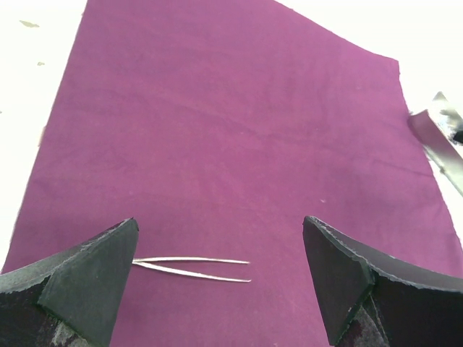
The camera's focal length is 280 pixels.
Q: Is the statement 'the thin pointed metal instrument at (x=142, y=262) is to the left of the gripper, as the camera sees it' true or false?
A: true
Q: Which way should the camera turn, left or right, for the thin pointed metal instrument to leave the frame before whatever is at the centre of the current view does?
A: right
